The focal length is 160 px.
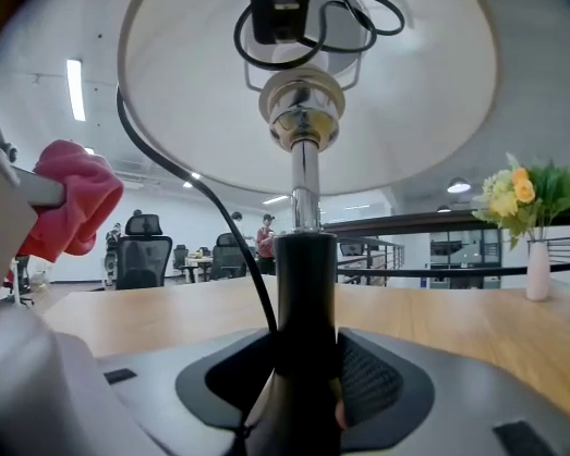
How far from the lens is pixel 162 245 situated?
1.214m

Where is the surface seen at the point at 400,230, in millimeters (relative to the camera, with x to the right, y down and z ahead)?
(465, 1, 569)

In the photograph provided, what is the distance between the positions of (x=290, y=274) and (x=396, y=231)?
0.671 meters

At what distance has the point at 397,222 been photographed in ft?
1.890

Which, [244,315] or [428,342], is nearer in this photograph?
[428,342]

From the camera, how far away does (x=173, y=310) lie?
1.026 ft

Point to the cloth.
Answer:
[69,211]

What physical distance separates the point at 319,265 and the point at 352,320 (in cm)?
23.9

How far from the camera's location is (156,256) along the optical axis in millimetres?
1167

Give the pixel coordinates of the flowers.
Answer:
(523,199)

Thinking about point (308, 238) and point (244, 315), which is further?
point (244, 315)

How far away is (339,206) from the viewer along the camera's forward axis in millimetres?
5227

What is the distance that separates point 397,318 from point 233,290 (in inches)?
18.91

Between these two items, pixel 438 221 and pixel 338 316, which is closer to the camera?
pixel 338 316

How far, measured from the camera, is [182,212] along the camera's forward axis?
16.433ft

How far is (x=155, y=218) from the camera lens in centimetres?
123.8

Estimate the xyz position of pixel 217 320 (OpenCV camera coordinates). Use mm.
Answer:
(-134, 174, 281)

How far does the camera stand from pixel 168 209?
474.3 cm

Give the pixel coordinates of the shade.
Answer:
[396,88]

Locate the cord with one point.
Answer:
(220, 207)

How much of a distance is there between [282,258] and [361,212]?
5.387 m
